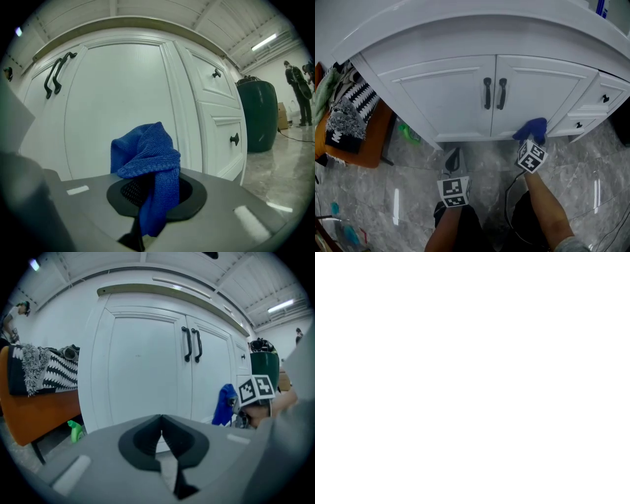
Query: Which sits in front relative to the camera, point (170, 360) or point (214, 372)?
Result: Point (170, 360).
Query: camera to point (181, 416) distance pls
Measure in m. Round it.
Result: About 0.21 m.
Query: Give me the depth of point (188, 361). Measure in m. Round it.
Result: About 0.22 m.
